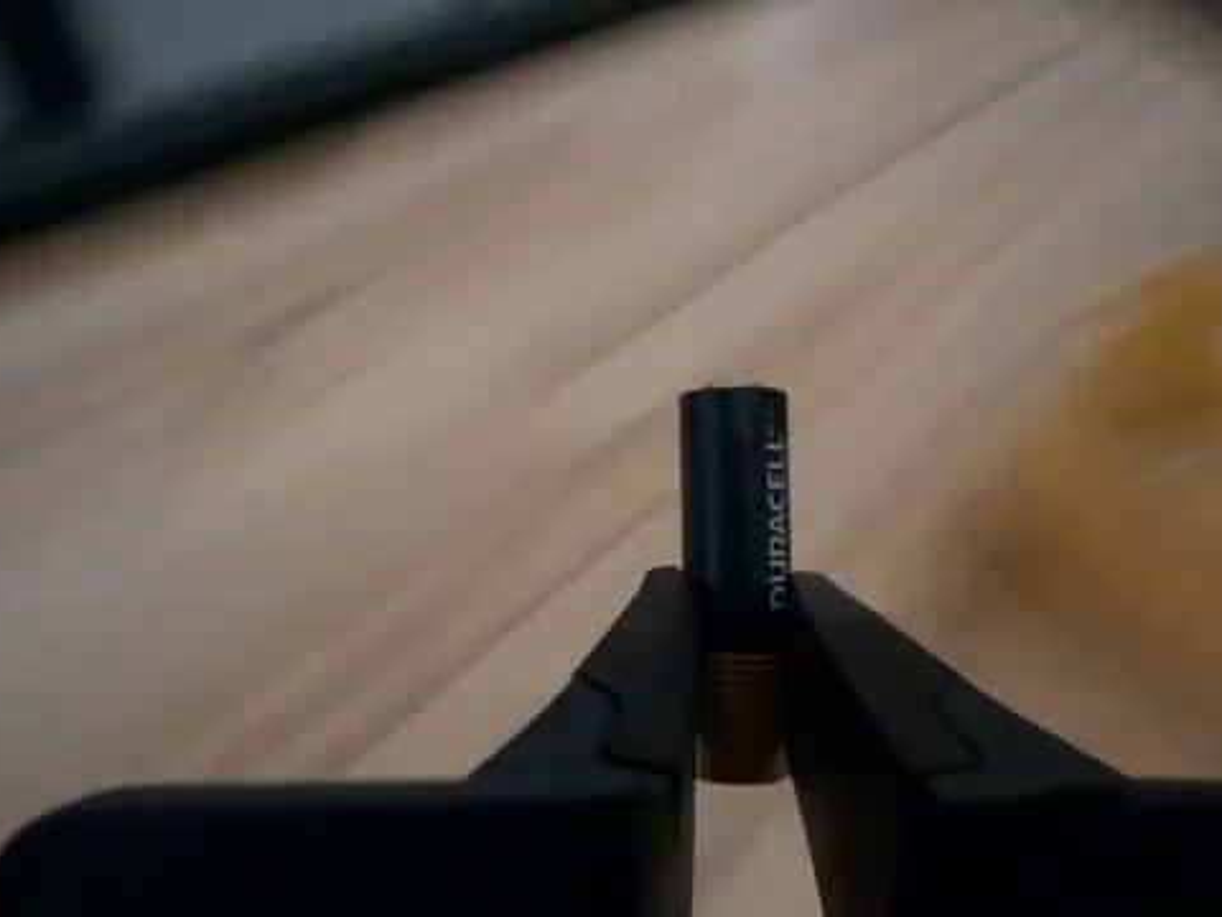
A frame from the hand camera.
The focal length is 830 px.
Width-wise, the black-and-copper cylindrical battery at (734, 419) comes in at 1.2 centimeters.
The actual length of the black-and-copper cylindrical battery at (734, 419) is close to 4.6 centimeters.
